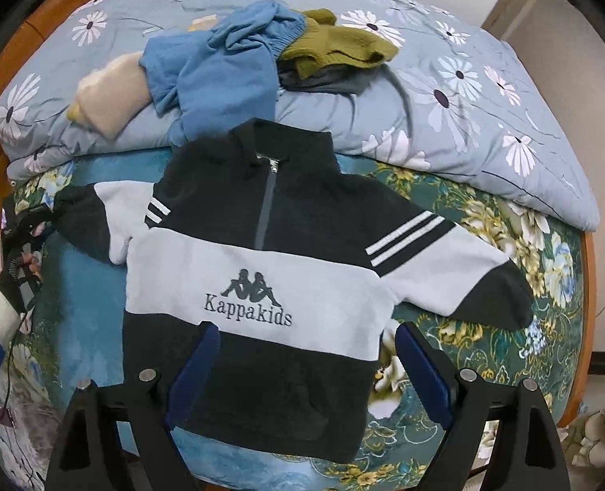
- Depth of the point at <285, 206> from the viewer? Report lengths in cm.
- ~36.1 centimeters
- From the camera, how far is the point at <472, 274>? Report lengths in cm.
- ~34.2 centimeters
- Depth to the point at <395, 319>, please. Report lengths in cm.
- ~34.4 centimeters
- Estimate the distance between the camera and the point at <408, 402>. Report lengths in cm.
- ~31.5 centimeters
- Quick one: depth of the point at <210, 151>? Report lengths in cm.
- ~33.2 centimeters
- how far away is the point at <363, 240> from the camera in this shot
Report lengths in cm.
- ~35.5 centimeters
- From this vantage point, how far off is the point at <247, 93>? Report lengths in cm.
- ~31.7 centimeters
